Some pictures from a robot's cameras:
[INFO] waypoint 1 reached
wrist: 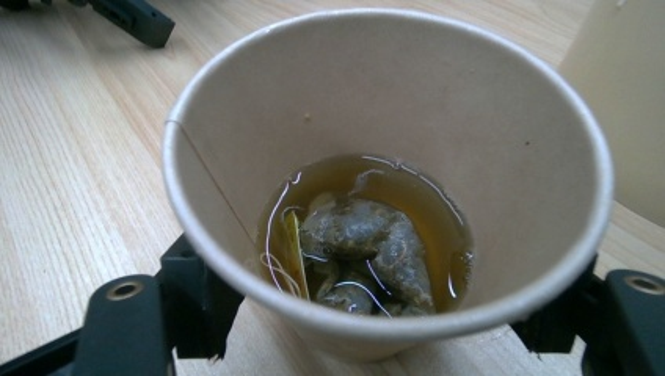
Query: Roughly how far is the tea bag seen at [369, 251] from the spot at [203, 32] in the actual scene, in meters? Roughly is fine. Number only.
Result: 0.21
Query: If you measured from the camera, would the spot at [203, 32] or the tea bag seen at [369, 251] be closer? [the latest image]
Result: tea bag seen at [369, 251]
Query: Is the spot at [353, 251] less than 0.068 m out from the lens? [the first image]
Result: No
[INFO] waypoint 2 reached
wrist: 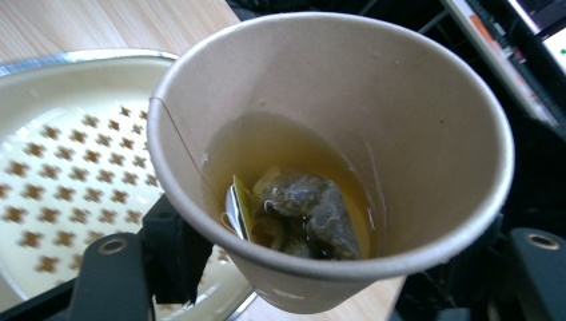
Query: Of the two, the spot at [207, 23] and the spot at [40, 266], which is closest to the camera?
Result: spot at [40, 266]
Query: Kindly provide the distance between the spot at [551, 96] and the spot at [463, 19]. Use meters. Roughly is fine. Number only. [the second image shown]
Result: 0.60
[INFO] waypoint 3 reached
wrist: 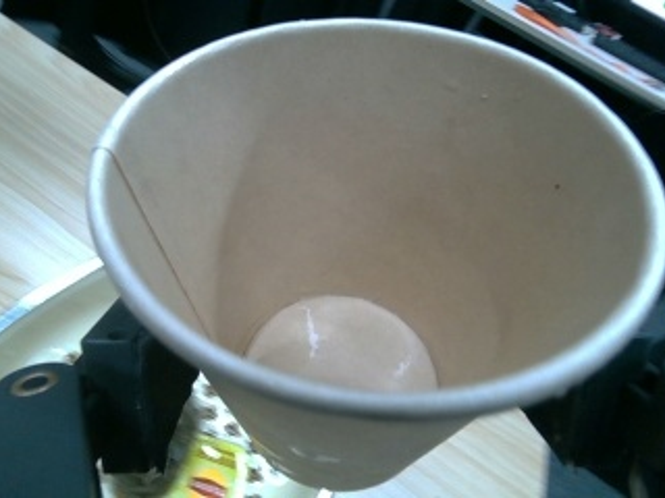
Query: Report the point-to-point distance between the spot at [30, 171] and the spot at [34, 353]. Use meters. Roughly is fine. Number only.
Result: 0.18
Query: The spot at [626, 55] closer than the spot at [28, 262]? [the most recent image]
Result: No
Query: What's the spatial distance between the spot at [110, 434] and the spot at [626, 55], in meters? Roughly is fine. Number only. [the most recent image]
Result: 1.73
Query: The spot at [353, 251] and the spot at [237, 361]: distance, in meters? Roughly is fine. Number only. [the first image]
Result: 0.06
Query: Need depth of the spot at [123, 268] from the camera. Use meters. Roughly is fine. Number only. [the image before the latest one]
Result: 0.06
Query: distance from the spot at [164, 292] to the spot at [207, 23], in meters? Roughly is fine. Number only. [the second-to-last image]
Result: 0.39
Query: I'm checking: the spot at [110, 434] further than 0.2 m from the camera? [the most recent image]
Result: No
